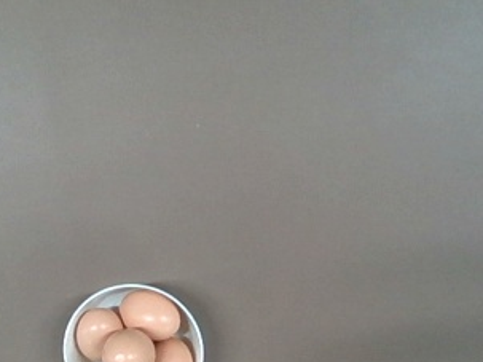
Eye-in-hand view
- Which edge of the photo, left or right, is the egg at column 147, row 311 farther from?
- right
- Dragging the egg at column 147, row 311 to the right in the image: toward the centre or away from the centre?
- toward the centre
